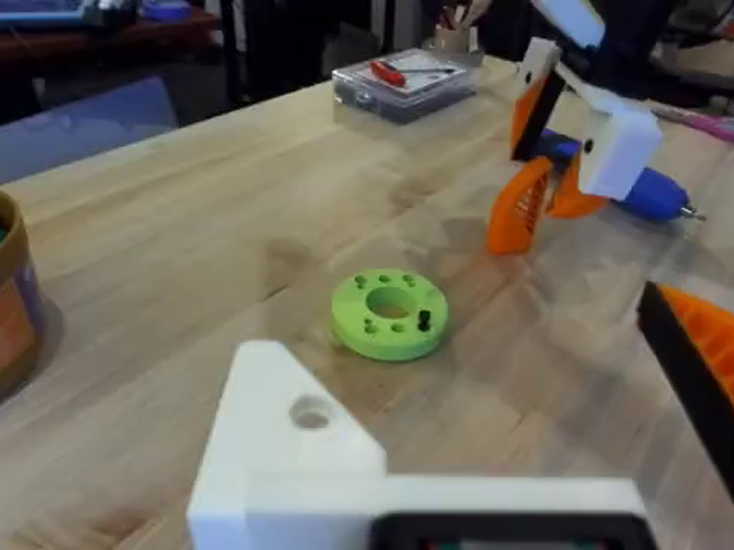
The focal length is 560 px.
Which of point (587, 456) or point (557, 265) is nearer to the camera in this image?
point (587, 456)

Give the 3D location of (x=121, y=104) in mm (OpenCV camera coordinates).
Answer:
(-685, -477, 1583)

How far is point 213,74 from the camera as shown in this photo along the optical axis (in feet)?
10.893

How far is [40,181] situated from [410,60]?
53.5cm

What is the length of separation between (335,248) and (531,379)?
0.691 feet

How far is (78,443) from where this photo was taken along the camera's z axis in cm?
33.1

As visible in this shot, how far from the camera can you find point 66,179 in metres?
0.581

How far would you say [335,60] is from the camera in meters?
2.375

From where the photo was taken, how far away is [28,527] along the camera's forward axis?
0.289m

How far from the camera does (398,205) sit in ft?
1.885

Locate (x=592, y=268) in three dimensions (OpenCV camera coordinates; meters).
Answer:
(0.207, -0.006, 0.505)

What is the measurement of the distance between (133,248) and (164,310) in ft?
0.311

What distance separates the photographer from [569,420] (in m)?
0.362

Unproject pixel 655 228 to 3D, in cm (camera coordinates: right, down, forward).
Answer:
(29.8, -4.8, 56.8)

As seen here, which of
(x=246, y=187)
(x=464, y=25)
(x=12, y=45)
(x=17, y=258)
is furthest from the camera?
(x=12, y=45)

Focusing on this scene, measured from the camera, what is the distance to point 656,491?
0.323 metres

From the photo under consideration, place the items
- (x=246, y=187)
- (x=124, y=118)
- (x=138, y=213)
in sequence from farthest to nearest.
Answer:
(x=124, y=118) > (x=246, y=187) > (x=138, y=213)

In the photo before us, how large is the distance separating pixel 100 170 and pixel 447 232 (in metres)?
0.372

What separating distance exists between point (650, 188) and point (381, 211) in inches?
10.77

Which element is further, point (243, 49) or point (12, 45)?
point (243, 49)

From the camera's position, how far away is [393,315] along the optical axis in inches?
16.99

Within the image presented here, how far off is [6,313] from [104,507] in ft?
0.414

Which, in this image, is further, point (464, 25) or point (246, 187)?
point (464, 25)
